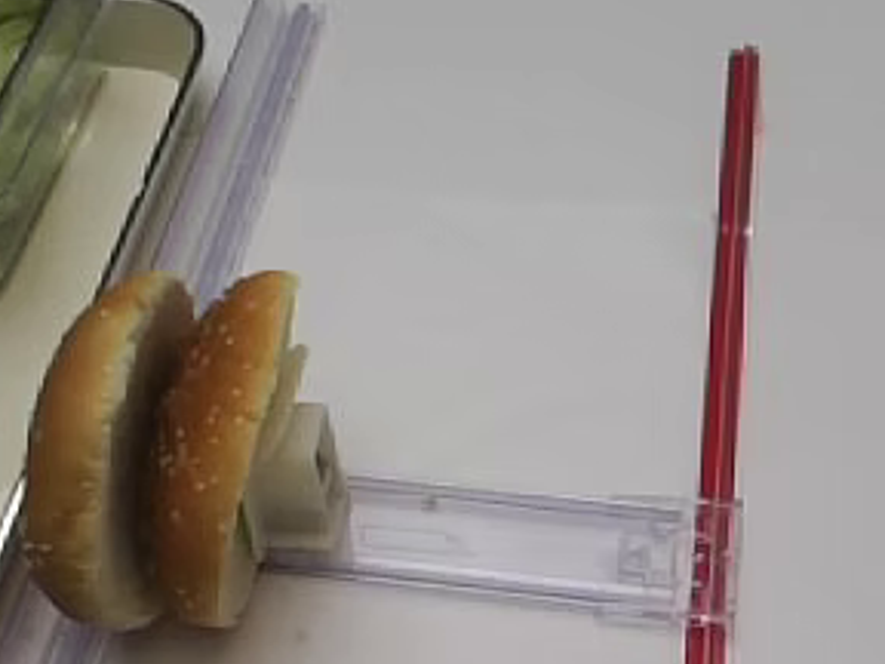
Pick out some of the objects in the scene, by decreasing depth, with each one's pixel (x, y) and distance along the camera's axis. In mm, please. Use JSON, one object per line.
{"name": "sesame burger bun", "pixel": [238, 373], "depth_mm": 346}
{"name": "sesame burger bun", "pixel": [93, 425], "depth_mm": 328}

